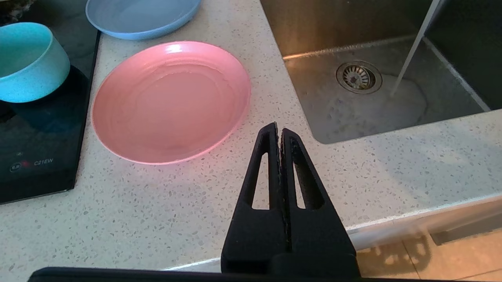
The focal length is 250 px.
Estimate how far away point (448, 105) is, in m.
0.595
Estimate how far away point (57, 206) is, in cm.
28.2
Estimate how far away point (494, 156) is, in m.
0.292
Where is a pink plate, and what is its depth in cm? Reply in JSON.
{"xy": [170, 101], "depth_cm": 36.7}
